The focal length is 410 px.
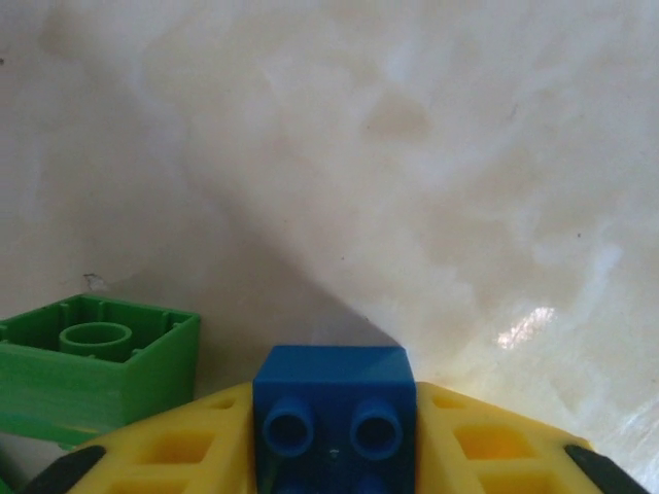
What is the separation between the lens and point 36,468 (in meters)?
0.107

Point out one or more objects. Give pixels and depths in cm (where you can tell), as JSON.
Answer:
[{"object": "green brick", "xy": [98, 360]}, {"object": "blue brick", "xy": [335, 407], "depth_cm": 7.6}]

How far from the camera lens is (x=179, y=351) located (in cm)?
8.8

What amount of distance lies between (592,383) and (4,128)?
151 millimetres

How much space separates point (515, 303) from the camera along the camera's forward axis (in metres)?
0.091

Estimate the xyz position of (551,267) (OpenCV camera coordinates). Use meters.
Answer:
(0.049, 0.003, 0.090)

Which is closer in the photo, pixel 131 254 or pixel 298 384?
pixel 298 384

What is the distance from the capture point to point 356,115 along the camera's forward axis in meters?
0.089

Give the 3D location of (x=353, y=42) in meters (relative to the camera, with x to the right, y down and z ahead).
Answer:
(0.005, -0.045, 0.087)

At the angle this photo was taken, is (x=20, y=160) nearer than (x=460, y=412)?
No

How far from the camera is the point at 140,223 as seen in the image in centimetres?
9.6

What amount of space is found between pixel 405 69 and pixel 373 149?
0.060 feet

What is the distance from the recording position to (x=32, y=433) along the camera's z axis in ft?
0.238

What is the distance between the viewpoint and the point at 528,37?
0.084 m

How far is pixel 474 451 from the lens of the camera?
0.072m

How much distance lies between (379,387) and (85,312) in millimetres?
70

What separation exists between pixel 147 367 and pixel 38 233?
0.168 ft
